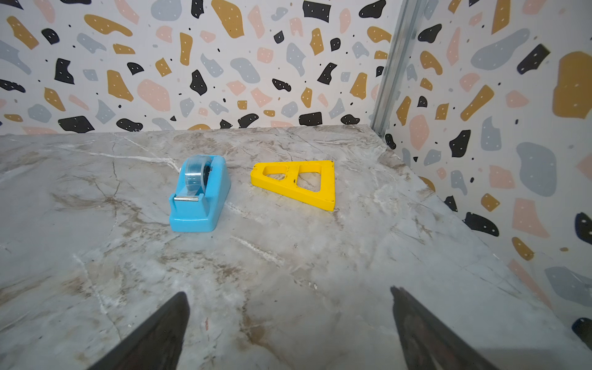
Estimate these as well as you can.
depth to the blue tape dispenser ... 225mm
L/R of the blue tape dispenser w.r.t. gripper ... Left
